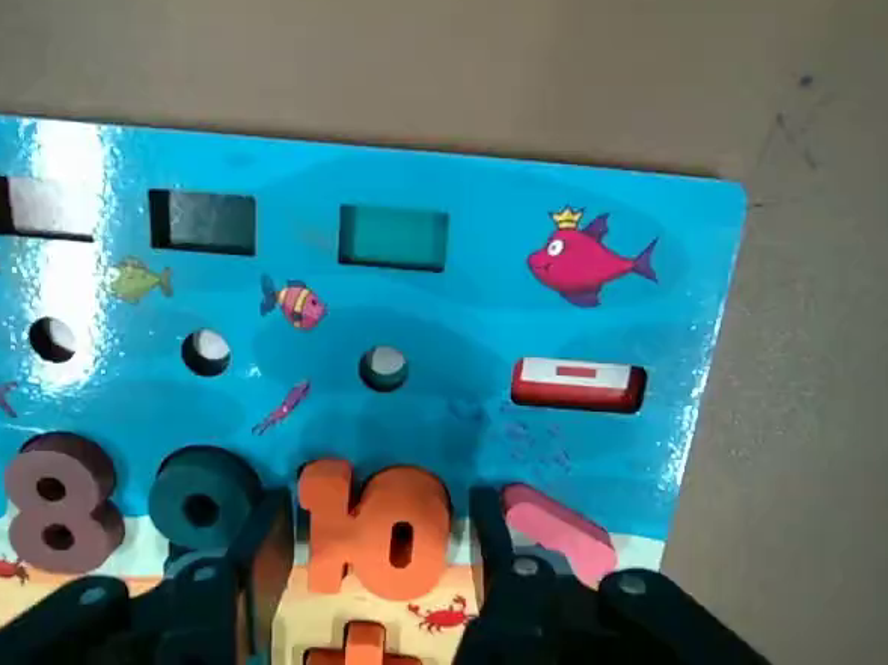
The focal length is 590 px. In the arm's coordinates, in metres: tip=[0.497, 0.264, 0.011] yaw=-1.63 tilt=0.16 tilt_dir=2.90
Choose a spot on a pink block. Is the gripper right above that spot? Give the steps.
Pink block: at (537, 514)
Where the gripper would land: (385, 501)
Offset right in the image ≈ 0.041 m
Offset up in the image ≈ -0.004 m
Image right, in the arm's axes = (cos(yaw), sin(yaw)) = (cos(-1.63), sin(-1.63)) = (-0.059, -0.998)
Image up, in the arm's axes = (-sin(yaw), cos(yaw)) = (0.998, -0.059)
Move = offset right · image right + offset up · image up = 0.041 · (-0.059, -0.998) + (-0.004) · (0.998, -0.059) = (-0.006, -0.041) m
Goal = tip + move = (0.497, 0.264) + (-0.006, -0.041) = (0.491, 0.223) m
Distance to move = √((-0.006)² + (-0.041)²) = 0.041 m
Lined up (within 0.02 m)? 0.041 ≥ 0.02, so no
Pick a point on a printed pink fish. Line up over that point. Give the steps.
Printed pink fish: at (299, 302)
Where the gripper would land: (385, 501)
Offset right in the image ≈ -0.022 m
Offset up in the image ≈ 0.055 m
Image right, in the arm's axes = (cos(yaw), sin(yaw)) = (cos(-1.63), sin(-1.63)) = (-0.059, -0.998)
Image up, in the arm's axes = (-sin(yaw), cos(yaw)) = (0.998, -0.059)
Move = offset right · image right + offset up · image up = -0.022 · (-0.059, -0.998) + 0.055 · (0.998, -0.059) = (0.056, 0.019) m
Goal = tip + move = (0.497, 0.264) + (0.056, 0.019) = (0.553, 0.283) m
Distance to move = √(0.056² + 0.019²) = 0.059 m
Lined up before the move (within 0.02 m)? 0.059 ≥ 0.02, so no
